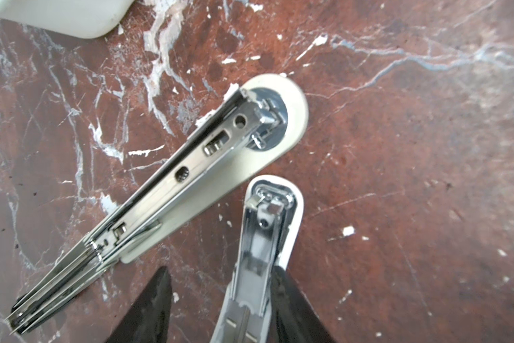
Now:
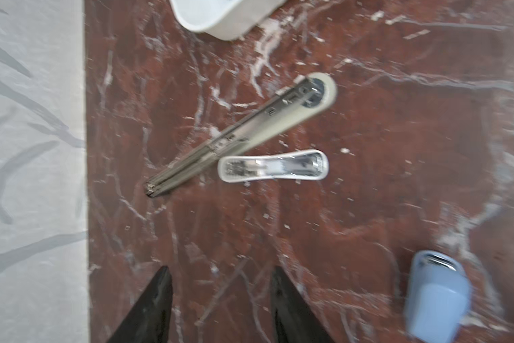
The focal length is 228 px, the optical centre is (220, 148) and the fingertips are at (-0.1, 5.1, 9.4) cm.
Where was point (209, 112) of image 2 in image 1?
[94, 170]
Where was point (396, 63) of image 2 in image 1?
[429, 30]
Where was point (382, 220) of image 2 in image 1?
out of view
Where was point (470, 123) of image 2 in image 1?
out of view
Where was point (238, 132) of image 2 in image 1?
[132, 215]
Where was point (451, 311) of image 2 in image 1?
out of view
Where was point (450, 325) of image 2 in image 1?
out of view
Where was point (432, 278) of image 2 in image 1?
out of view
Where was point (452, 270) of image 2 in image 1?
out of view
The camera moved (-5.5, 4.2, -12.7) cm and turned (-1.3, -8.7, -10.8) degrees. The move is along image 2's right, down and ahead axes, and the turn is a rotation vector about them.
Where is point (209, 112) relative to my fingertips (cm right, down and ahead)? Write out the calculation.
In image 1: (94, 170)
Lens distortion: small
With the camera's turn undone = (94, 170) rotated by (1.3, 8.7, 10.8) degrees = (135, 144)
Parallax in x = 135 - 209 = -74 px
Pixels from centre = 135 - 220 = -85 px
Depth = (focal length * move right - pixels from centre * move ahead) / parallax = (228 * (-5.5) - (-85) * (-12.7)) / (-74) = (-1254 - 1079.5) / (-74) = -2333.5 / (-74) = 31.5 cm
Right of the camera ~ -1.5 cm
Down from the camera ~ -4.6 cm
From the fingertips = (right, down, depth) - fingertips = (-1.5, -4.6, 31.5) - (-0.1, 5.1, 9.4) = (-1.4, -9.7, 22.1) cm
Would the fingertips close on that exact spot? no
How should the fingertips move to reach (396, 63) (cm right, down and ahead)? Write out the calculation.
In image 1: (429, 30)
Lens distortion: small
With the camera's turn undone = (429, 30) rotated by (1.3, 8.7, 10.8) degrees = (531, 54)
Parallax in x = 531 - 396 = 135 px
Pixels from centre = 531 - 220 = 311 px
Depth = (focal length * move right - pixels from centre * move ahead) / parallax = (228 * (-5.5) - 311 * (-12.7)) / 135 = (-1254 - (-3949.7)) / 135 = 2695.7 / 135 = 20.0 cm
Right of the camera ~ 15.5 cm
Down from the camera ~ -7.0 cm
From the fingertips = (right, down, depth) - fingertips = (15.5, -7.0, 20.0) - (-0.1, 5.1, 9.4) = (15.6, -12.1, 10.6) cm
Would the fingertips close on that exact spot? no
